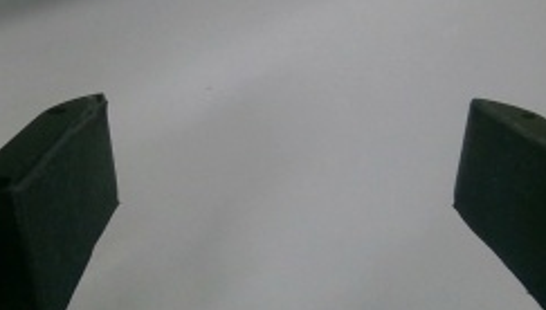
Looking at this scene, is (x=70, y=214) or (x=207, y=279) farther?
(x=207, y=279)

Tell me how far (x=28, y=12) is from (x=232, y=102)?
3.31 inches

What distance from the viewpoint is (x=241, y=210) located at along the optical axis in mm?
175

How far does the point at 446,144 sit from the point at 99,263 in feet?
0.495

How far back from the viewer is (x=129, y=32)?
0.618ft

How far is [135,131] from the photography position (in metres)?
0.173

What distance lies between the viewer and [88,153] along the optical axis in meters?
0.092

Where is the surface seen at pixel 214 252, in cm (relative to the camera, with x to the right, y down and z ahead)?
(-2.0, 3.3, 16.5)

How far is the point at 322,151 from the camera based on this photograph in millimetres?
196

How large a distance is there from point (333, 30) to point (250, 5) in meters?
0.040

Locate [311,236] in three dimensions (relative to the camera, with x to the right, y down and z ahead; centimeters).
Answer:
(1.4, 3.0, 18.0)

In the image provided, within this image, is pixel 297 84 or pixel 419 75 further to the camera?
pixel 419 75

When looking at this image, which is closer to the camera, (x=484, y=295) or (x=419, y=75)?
(x=484, y=295)

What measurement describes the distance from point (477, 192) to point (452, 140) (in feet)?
0.405

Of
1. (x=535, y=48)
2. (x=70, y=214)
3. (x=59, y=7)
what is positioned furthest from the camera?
(x=535, y=48)

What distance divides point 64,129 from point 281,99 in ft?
0.402

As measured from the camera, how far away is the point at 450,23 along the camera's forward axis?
0.251m

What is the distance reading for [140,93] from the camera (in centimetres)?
18.0

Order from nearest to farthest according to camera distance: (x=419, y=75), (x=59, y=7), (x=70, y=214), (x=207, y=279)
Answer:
(x=70, y=214) → (x=207, y=279) → (x=59, y=7) → (x=419, y=75)

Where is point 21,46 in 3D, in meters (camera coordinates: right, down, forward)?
(-0.092, -0.040, 0.172)

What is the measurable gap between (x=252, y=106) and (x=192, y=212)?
5.0 cm

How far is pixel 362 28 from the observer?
230 mm

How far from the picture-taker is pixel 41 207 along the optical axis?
7.4cm
